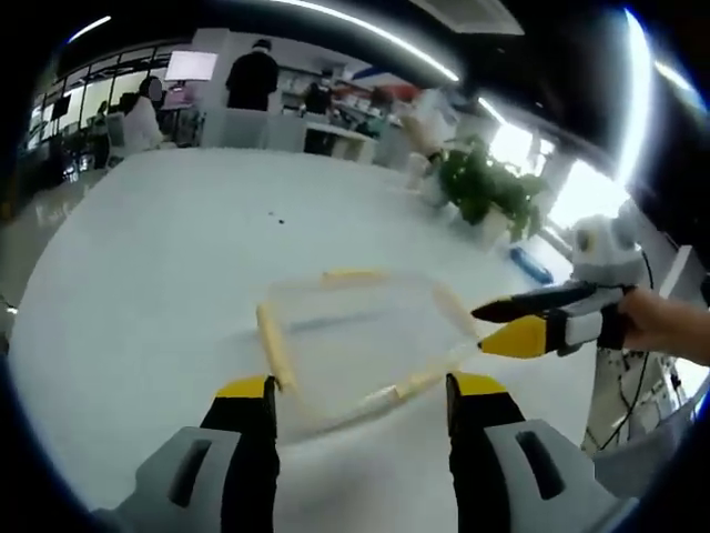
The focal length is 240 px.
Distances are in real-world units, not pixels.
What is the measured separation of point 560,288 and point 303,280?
297mm

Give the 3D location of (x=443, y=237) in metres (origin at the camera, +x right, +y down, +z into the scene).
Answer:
(0.204, -0.074, 0.567)

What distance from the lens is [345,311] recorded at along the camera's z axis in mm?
266

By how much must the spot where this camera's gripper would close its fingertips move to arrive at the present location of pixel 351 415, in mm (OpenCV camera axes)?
(-7, 75, 44)

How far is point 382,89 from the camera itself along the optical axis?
4005 mm

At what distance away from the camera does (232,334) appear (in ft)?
0.626

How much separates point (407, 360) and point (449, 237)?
431 mm

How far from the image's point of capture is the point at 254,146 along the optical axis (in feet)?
2.512

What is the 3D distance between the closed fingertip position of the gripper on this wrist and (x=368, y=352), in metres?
0.111

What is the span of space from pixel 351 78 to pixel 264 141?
4.495 metres

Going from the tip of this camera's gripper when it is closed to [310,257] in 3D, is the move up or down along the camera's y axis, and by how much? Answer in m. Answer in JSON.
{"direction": "up", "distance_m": 0.063}

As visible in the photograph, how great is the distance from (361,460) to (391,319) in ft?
0.559

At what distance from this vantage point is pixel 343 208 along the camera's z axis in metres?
0.509

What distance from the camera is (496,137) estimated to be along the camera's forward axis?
3.979 m

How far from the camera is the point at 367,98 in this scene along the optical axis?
4.080 meters

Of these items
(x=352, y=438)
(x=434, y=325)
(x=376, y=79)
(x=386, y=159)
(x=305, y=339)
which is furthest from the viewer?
(x=376, y=79)

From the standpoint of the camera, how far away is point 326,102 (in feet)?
11.031

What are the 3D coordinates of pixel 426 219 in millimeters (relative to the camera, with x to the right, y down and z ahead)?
(180, -132, 635)

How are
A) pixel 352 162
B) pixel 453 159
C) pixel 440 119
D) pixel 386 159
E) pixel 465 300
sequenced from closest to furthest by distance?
pixel 465 300
pixel 453 159
pixel 352 162
pixel 440 119
pixel 386 159

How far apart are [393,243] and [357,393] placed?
0.305m

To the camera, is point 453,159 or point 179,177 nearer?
point 179,177

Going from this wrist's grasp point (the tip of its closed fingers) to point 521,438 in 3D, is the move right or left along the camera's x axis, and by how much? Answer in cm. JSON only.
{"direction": "right", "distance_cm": 5.0}

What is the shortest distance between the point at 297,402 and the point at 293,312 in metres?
0.100

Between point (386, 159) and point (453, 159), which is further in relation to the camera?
point (386, 159)

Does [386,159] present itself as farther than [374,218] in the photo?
Yes

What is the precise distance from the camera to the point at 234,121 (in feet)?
2.200

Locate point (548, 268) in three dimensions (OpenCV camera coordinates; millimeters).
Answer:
(799, 8, 777)
